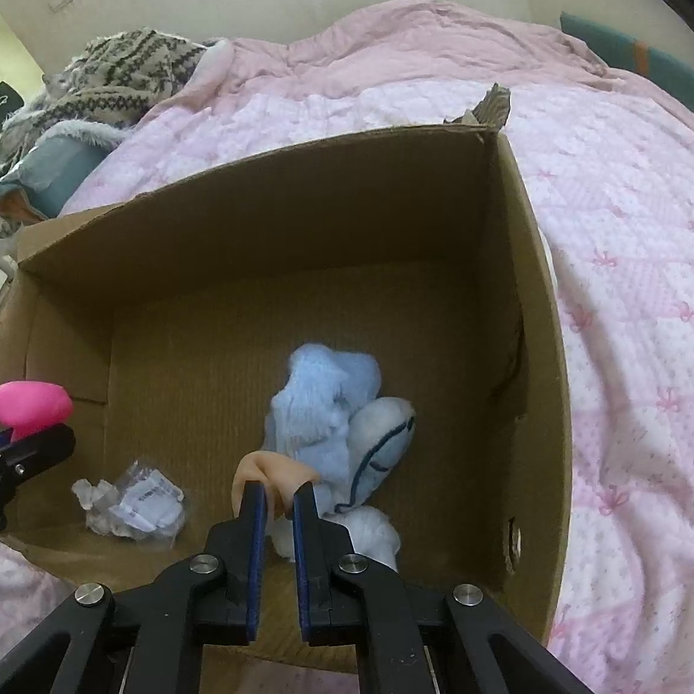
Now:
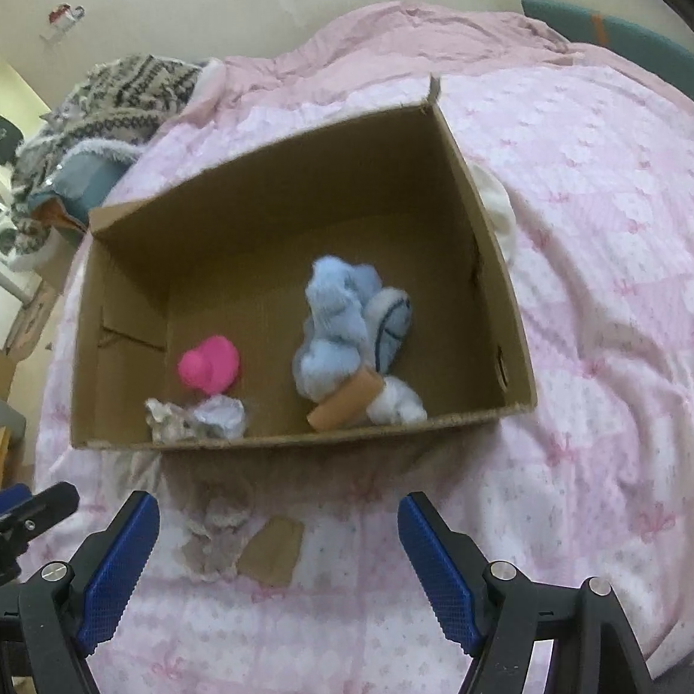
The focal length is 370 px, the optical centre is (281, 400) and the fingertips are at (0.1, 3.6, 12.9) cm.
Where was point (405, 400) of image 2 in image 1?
[379, 546]
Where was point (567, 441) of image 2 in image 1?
[564, 614]
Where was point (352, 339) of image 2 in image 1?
[324, 479]
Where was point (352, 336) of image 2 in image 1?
[325, 476]
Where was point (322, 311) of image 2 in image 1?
[291, 439]
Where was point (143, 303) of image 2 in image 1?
[80, 345]
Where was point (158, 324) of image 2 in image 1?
[98, 371]
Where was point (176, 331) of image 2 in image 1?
[120, 380]
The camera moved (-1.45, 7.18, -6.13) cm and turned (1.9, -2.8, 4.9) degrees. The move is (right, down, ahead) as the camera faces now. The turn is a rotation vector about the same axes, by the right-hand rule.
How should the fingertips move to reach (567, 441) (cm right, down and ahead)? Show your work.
Same point in image 1: (564, 614)
Lens distortion: too large to triangulate
Depth by eye ≈ 17.1 cm
Right of the camera ≈ 17.1 cm
Down from the camera ≈ 2.4 cm
From the fingertips = (right, down, depth) - fingertips = (17.1, 2.4, 17.1) - (0.1, 3.6, 12.9) = (17.0, -1.2, 4.2) cm
Would the fingertips close on that exact spot? no
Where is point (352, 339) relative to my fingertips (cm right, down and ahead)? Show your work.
Same point in image 1: (324, 479)
Lens distortion: small
Corrected for the turn = (324, 479) rotated by (-1.9, 2.8, -4.9) degrees = (350, 488)
Disparity in y = 488 - 339 = 149 px
Pixels from centre = 488 - 400 = 88 px
Depth = (focal length · move down - pixels from centre · move ahead) / disparity = (370 · 7.18 - 88 · (-6.13)) / 149 = (2656.6 - (-539.44)) / 149 = 3196.04 / 149 = 21.4 cm
Right of the camera ≈ 4.2 cm
Down from the camera ≈ -3.7 cm
From the fingertips = (right, down, depth) - fingertips = (4.2, -3.7, 21.4) - (0.1, 3.6, 12.9) = (4.1, -7.3, 8.5) cm
Would the fingertips close on that exact spot? no
